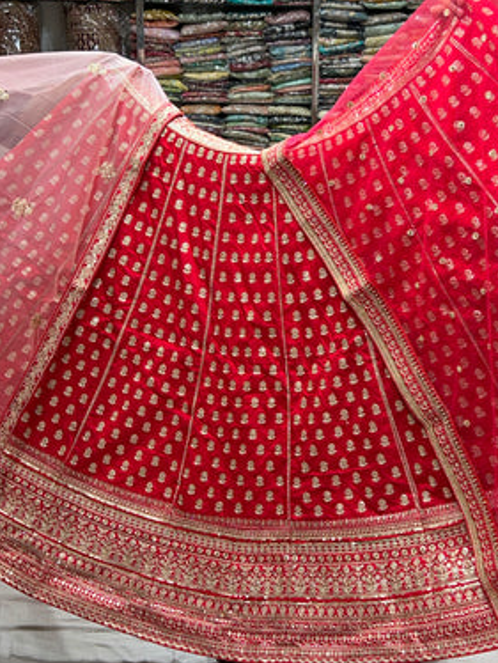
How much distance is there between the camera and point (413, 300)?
1.54 metres

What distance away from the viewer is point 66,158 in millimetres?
1686

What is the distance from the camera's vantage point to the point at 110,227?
1.67 m

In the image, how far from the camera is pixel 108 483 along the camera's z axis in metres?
1.70

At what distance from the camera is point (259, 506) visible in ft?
5.42

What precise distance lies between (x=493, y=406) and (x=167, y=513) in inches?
24.2

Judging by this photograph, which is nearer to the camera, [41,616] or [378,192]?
[378,192]

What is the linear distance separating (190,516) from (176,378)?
0.83 ft

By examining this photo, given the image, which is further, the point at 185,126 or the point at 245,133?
the point at 245,133

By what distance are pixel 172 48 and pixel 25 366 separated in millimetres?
2877

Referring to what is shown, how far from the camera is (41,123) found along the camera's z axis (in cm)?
171

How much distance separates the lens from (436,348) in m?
1.53

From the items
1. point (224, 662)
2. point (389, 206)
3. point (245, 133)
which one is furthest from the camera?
point (245, 133)

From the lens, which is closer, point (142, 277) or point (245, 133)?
point (142, 277)

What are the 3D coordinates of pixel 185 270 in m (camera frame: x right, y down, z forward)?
(-0.11, -0.11, 1.65)

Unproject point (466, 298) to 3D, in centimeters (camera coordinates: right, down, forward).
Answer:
(36, -5, 150)

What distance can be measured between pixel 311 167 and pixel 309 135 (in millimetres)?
61

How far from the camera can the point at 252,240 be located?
5.36 feet

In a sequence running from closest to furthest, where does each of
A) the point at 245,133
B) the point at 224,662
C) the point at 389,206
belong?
the point at 389,206, the point at 224,662, the point at 245,133

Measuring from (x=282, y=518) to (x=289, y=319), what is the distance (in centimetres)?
35

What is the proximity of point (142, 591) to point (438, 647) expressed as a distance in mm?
536

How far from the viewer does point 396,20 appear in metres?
4.26

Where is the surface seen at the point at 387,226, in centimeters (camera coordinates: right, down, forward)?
(23, -18, 155)
